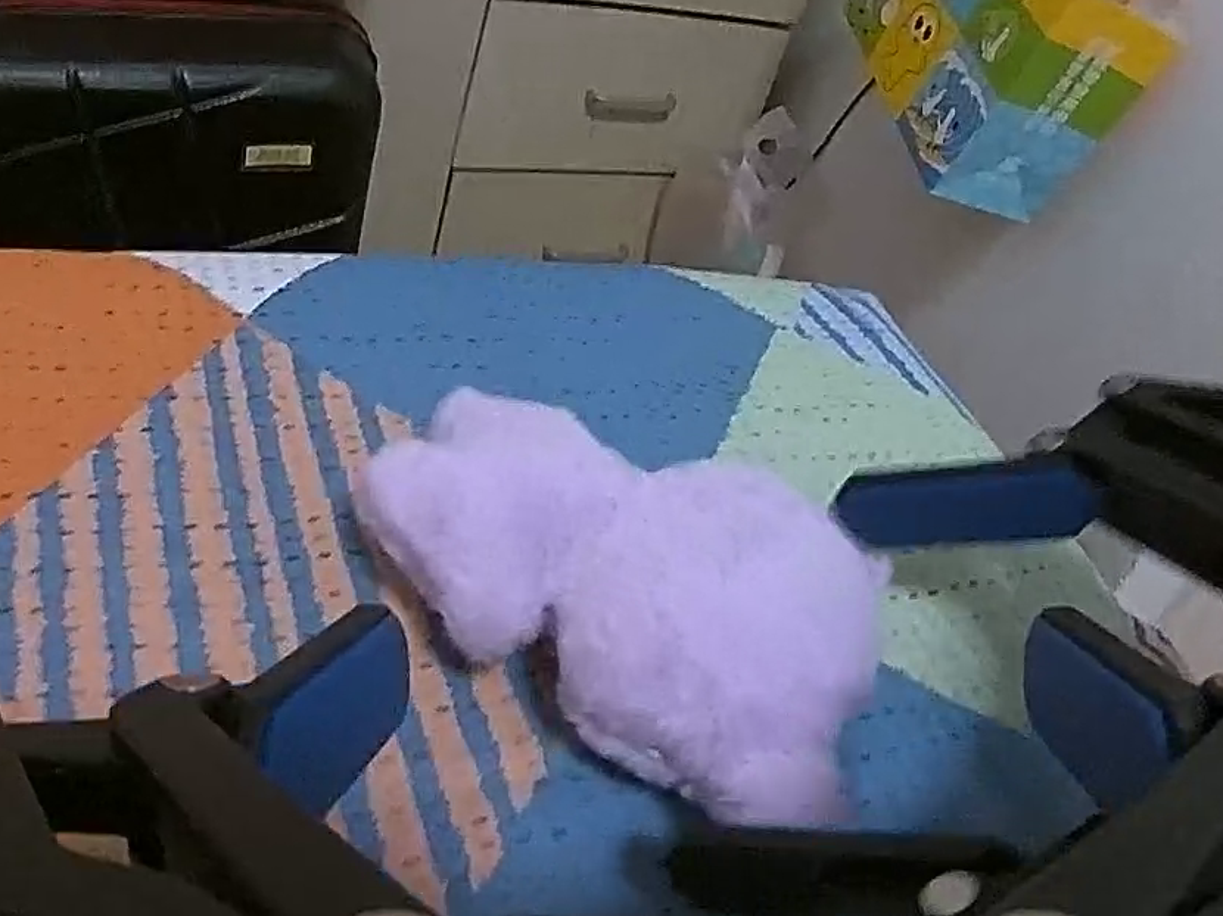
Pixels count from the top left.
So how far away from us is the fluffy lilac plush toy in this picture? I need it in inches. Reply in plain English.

Measured from the camera, the fluffy lilac plush toy is 7.3 inches away.

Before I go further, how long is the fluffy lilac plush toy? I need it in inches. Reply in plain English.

The longest side of the fluffy lilac plush toy is approximately 3.9 inches.

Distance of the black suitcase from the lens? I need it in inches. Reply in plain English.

The black suitcase lies at roughly 23.8 inches from the camera.

